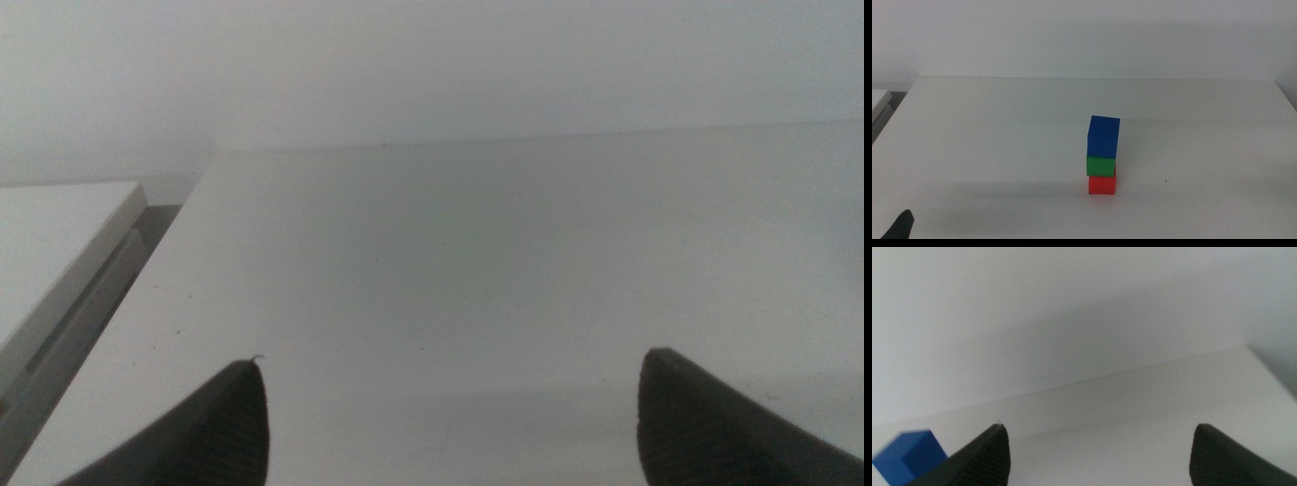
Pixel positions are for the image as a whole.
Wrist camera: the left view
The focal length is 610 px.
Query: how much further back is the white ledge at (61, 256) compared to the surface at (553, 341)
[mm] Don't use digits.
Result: Ninety-eight millimetres
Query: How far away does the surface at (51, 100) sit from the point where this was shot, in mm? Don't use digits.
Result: Five hundred eighty-seven millimetres
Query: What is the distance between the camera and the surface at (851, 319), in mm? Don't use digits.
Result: Three hundred seventy-five millimetres
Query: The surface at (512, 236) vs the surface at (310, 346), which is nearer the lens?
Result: The surface at (310, 346)
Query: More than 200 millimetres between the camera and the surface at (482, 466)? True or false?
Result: True
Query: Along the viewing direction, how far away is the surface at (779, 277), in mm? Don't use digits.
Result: Four hundred fourteen millimetres
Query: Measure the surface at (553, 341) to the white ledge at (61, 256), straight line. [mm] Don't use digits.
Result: Three hundred seventy-one millimetres
